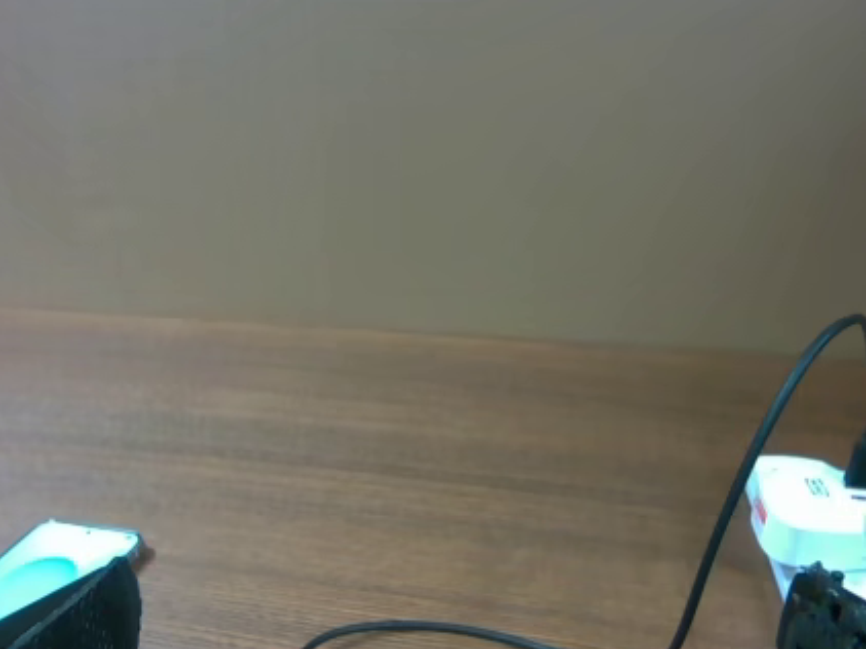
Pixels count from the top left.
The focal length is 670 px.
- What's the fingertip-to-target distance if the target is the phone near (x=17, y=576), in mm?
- roughly 353 mm
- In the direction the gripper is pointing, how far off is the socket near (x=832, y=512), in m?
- roughly 0.193 m
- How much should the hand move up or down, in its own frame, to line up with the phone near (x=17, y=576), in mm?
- down by 178 mm
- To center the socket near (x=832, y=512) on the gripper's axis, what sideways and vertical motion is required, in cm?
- right by 18.0 cm; down by 13.2 cm
